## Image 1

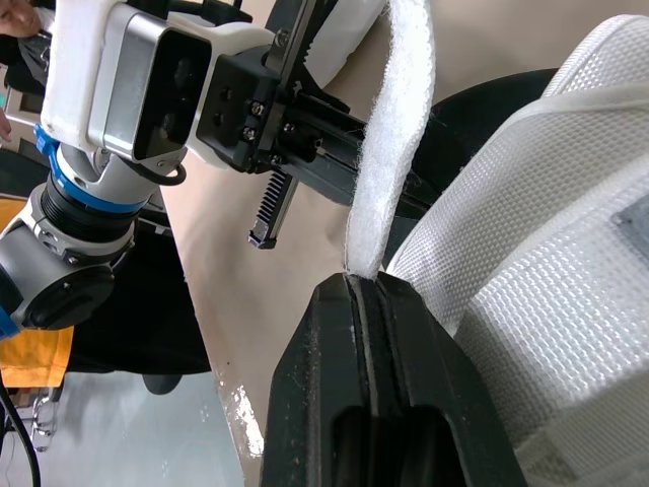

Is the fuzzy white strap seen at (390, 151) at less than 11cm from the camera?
Yes.
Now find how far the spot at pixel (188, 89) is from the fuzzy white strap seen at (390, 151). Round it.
9cm.
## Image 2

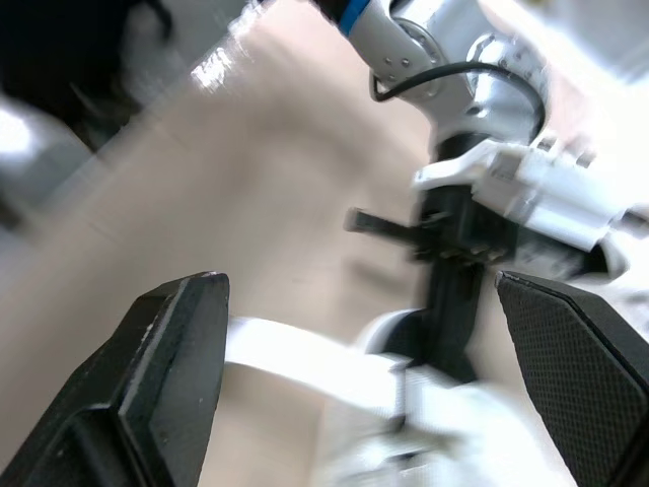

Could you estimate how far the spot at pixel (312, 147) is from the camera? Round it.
27cm.
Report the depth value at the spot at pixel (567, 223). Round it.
15cm.
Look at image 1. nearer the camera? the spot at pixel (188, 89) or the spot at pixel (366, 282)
The spot at pixel (366, 282).
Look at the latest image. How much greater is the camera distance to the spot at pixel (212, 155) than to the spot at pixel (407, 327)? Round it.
3cm.
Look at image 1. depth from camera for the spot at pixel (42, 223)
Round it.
24cm.
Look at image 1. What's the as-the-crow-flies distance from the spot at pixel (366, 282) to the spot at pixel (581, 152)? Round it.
6cm.
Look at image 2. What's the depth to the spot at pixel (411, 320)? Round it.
21cm.
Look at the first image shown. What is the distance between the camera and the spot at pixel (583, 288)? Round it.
6cm.
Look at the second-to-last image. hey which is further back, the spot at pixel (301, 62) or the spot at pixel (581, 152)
The spot at pixel (301, 62).
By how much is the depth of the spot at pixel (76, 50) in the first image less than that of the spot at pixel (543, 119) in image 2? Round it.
12cm.
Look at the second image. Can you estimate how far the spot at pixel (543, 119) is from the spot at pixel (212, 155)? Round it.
19cm.
